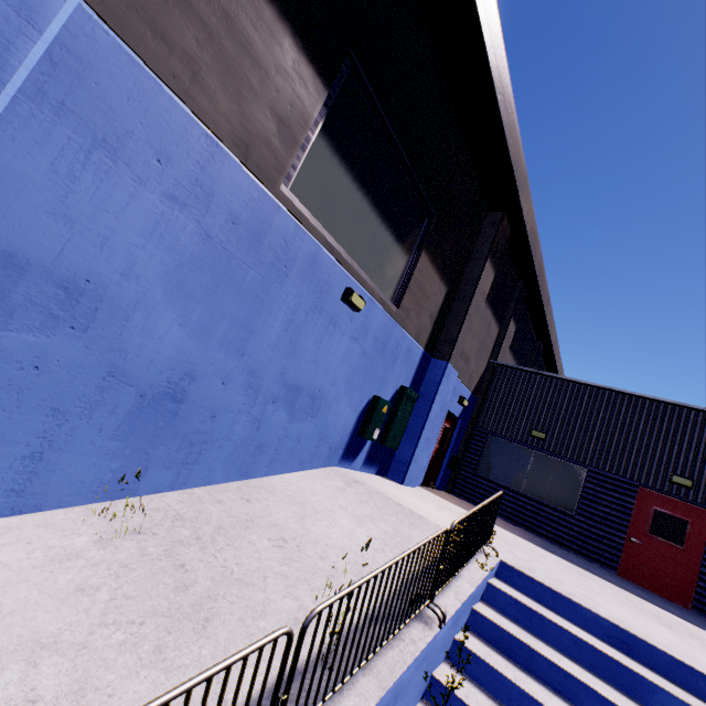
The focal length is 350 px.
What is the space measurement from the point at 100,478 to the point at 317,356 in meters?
3.55

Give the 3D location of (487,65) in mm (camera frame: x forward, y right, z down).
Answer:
(7059, 2680, -5746)

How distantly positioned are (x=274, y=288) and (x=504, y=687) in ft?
18.3

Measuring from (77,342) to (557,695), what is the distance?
634 cm

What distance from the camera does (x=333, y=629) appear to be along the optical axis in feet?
7.54

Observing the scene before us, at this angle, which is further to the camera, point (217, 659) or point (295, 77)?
point (295, 77)

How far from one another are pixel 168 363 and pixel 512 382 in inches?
458

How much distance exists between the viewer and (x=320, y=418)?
689 centimetres

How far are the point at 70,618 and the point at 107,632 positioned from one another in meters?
0.32

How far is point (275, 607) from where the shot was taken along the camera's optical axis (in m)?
3.30

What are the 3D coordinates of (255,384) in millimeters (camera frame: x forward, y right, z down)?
(5512, -1524, 491)

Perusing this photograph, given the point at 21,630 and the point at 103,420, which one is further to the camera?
the point at 103,420

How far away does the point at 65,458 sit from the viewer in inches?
149

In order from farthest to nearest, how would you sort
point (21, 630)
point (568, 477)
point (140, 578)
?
point (568, 477) > point (140, 578) > point (21, 630)

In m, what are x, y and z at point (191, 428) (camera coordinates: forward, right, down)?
(4.84, -2.22, 1.04)

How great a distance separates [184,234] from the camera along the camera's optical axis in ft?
13.9

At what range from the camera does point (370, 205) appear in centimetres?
687

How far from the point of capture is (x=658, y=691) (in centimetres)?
383

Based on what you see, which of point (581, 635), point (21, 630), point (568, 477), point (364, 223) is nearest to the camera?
point (21, 630)

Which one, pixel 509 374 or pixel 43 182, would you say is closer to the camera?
pixel 43 182

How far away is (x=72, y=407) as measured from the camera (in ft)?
12.3

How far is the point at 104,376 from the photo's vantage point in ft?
12.8

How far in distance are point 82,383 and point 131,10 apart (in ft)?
12.3
